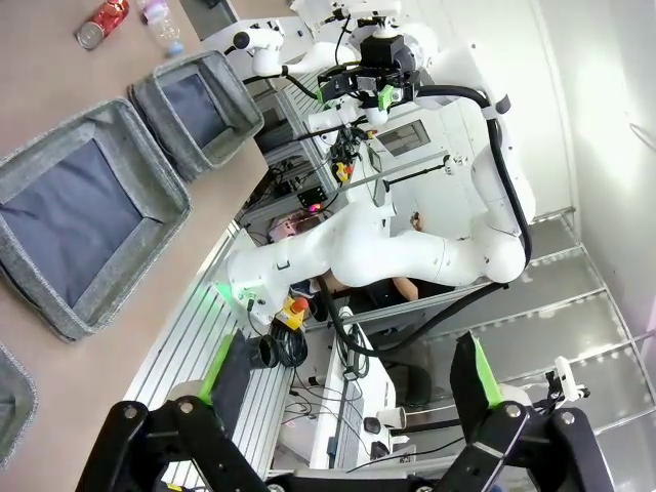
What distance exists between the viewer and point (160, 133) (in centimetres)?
58.4

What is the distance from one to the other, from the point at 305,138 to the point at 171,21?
1.132 meters

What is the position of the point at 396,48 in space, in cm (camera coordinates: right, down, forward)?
(9.5, -30.8, 50.5)

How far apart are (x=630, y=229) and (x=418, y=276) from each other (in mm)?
2725

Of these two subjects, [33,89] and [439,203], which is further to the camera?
[439,203]

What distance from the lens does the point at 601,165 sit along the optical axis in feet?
8.713

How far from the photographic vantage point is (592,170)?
286.9 centimetres

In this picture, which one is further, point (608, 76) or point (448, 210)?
point (448, 210)

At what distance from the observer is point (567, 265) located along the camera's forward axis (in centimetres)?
344.3

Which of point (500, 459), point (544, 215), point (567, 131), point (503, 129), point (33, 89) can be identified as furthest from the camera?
point (544, 215)

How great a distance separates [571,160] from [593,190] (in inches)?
19.48

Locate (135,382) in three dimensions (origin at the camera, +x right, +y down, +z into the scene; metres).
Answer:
(-0.362, 0.241, 0.587)

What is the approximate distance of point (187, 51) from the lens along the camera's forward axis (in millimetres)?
729

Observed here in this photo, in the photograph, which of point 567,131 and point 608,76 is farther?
point 567,131

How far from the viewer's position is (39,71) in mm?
374

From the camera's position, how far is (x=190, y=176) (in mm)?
631

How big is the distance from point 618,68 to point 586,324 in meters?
2.251

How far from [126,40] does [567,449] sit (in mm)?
810

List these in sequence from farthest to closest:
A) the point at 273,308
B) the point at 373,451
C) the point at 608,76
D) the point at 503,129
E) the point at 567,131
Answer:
the point at 567,131
the point at 608,76
the point at 373,451
the point at 273,308
the point at 503,129

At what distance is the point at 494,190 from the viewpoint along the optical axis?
70.6 centimetres

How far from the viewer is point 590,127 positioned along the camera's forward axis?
261.6 cm

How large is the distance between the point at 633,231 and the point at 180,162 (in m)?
3.185

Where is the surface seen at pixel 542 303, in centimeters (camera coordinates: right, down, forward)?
(207.5, 52.2, 328.1)
